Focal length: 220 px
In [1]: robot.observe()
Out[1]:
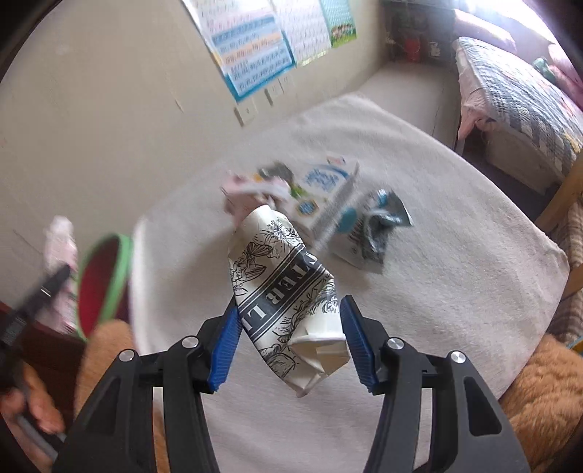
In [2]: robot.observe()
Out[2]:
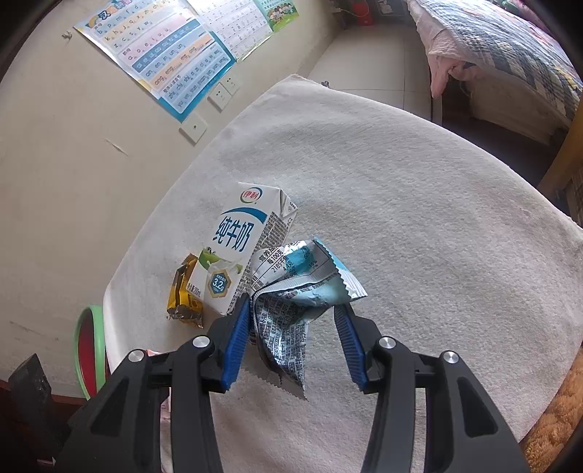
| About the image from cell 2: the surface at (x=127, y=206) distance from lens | 524 mm |
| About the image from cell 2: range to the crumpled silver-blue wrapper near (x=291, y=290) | 106 mm |
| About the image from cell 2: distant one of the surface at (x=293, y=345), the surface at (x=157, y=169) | The surface at (x=157, y=169) |
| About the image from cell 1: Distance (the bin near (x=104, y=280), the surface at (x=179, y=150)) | 447 mm |
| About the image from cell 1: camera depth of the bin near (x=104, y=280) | 399 mm |
